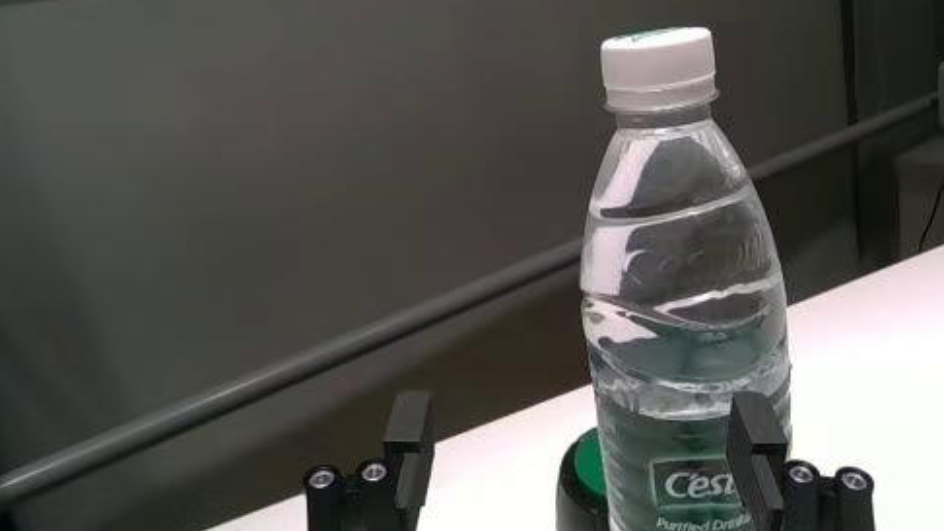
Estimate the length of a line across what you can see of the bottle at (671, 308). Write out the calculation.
True size ≈ 6.6 cm
Edges: (581, 316), (786, 300)
Apparent size = √((786 − 581)² + (316 − 300)²) = 206 px
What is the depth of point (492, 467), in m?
0.403
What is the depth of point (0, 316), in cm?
68.0
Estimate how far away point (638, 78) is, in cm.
21.6
